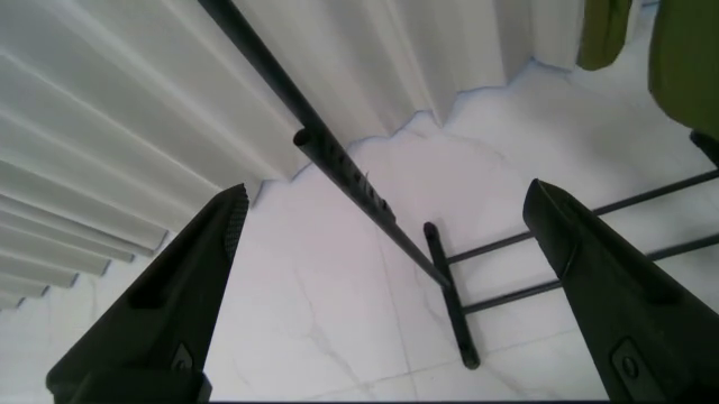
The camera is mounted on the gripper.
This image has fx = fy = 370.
Input: Which of these two is further from the camera: the point at <430, 107>, the point at <249, 175>? Answer in a sentence.
Output: The point at <249, 175> is further.
Input: am i right that the point at <330, 382> is further from camera than the point at <402, 121>
Output: No.
Input: how far away is the point at <293, 329> from the camera in this shot
Tell me briefly.
Output: About 114.9cm.
Input: How far off is the point at <372, 166> from whoever took this picture? Answer in a sentence.
Output: The camera is 126.9cm from the point at <372, 166>.
